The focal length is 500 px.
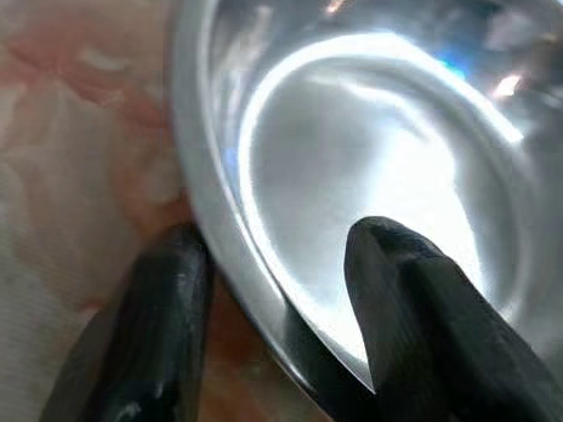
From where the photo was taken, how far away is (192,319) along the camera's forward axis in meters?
0.07

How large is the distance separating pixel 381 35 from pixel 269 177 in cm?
7.3

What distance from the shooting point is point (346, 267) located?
0.336 ft

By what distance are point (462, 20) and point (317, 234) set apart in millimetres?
100

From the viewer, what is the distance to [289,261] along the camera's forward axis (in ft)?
0.44

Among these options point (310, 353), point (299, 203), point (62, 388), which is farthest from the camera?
point (299, 203)

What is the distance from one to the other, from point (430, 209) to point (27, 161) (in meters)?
0.13

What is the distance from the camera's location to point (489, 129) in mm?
191

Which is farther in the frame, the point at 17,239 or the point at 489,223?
the point at 489,223

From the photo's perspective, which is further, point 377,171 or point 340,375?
point 377,171

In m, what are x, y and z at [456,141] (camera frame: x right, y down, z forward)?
(0.065, -0.026, 0.188)

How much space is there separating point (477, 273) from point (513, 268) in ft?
0.05

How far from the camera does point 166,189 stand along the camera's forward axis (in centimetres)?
13.7

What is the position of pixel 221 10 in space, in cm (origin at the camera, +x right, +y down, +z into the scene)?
(-1.5, -4.9, 12.0)

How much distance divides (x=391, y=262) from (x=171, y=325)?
1.45 inches

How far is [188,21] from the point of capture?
0.11 meters

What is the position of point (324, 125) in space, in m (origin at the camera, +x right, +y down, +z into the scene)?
(0.014, -0.028, 0.163)

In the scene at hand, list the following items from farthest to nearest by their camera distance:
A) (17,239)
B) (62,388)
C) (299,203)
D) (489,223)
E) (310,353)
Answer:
(489,223), (299,203), (17,239), (310,353), (62,388)

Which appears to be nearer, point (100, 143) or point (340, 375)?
point (340, 375)

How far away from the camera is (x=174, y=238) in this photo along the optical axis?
0.277ft

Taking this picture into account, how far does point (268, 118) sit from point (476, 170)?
8.4 cm

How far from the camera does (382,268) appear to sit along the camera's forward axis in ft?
0.28

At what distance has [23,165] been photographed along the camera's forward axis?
0.396ft
